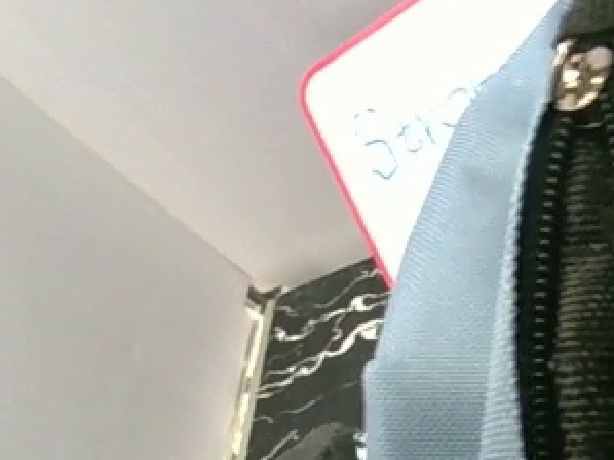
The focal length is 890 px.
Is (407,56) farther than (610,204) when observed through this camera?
Yes

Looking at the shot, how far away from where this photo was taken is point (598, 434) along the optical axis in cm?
9.6

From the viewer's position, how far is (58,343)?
0.812 metres

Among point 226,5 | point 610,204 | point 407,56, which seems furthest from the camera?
point 226,5

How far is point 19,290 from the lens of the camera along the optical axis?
2.648 feet

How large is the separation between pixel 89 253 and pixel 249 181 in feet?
0.546

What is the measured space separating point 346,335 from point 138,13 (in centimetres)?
33.4

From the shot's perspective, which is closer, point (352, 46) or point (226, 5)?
point (352, 46)

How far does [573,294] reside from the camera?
9.7cm

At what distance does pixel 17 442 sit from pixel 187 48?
0.356m

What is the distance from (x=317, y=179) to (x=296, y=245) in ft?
0.342

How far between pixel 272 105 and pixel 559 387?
0.773m

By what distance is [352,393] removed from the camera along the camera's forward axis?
81.5cm

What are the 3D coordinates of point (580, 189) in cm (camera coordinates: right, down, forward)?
(3.1, -0.5, 9.8)

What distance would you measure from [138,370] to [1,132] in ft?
0.778

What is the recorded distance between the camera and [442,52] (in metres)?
0.649

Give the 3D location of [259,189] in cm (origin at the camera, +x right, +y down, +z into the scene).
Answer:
(-4.2, -3.8, 94.0)

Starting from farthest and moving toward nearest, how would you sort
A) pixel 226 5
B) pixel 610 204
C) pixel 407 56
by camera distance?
pixel 226 5
pixel 407 56
pixel 610 204

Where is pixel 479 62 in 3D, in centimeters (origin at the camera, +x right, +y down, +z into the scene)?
(12.3, -11.8, 63.5)

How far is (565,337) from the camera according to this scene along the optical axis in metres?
0.098

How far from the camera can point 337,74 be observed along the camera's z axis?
0.701 m

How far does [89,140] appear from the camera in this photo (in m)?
0.925
